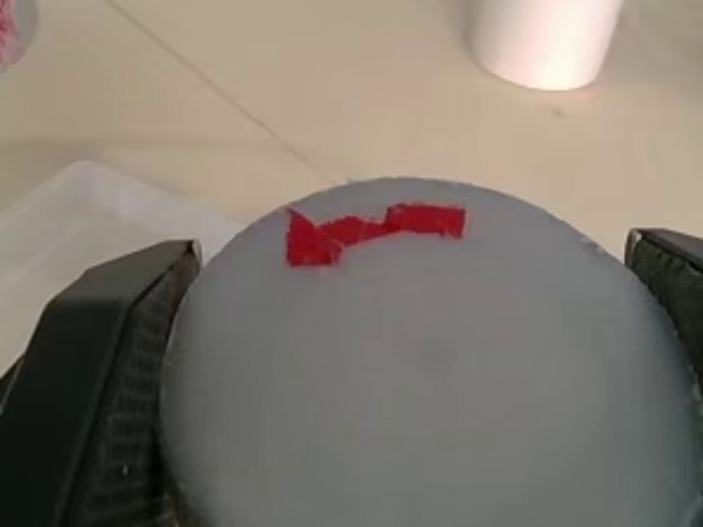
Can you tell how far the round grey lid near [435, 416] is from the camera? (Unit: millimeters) 77
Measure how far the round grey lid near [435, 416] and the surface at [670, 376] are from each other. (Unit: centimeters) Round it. 2
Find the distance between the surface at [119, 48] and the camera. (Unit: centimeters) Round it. 49
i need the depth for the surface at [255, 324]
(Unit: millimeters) 85
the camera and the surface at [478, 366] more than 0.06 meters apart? Yes
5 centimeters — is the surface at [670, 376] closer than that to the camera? No
